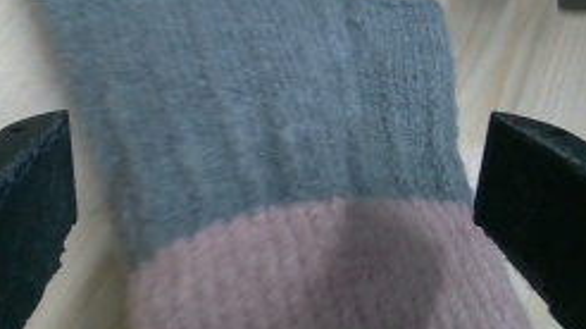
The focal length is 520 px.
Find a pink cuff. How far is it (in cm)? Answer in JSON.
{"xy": [246, 280], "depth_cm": 10.8}
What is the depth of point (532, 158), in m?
0.081
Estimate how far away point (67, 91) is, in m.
0.143
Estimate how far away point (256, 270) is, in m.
0.109
